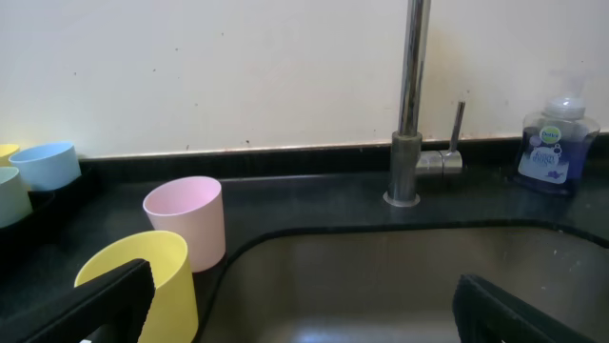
Prompt: In the real world, how long is the soap bottle at [559, 143]? A rough figure will do. Tell me briefly.
Response: Looks like 5 in.

Prompt: Depth to the chrome faucet at [410, 105], please. A rough figure will do. Tell me briefly.
Response: Around 14 in.

